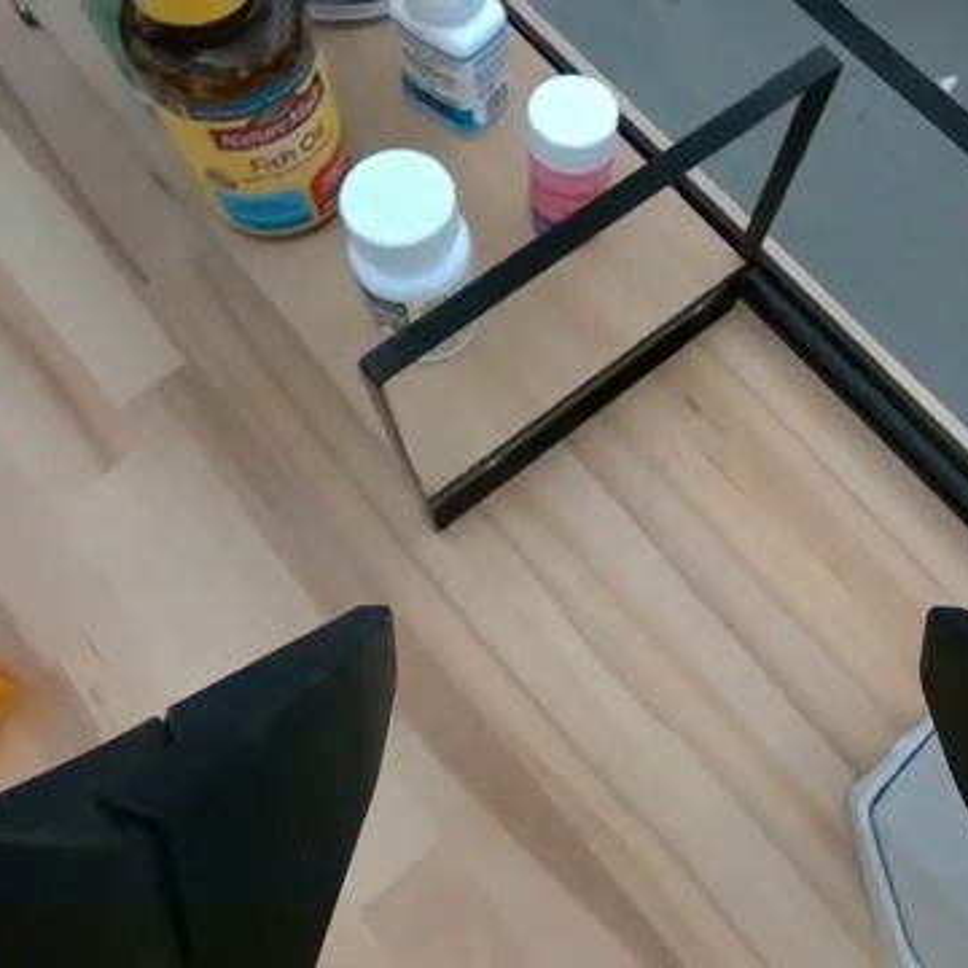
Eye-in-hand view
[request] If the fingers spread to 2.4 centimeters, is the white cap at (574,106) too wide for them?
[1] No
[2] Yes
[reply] 2
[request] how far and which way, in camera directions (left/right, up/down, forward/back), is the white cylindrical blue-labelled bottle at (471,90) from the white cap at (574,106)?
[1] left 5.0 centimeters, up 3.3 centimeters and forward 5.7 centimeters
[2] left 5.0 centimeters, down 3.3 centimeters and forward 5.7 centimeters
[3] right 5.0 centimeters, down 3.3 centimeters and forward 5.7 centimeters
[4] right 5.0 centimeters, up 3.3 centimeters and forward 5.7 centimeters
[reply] 1
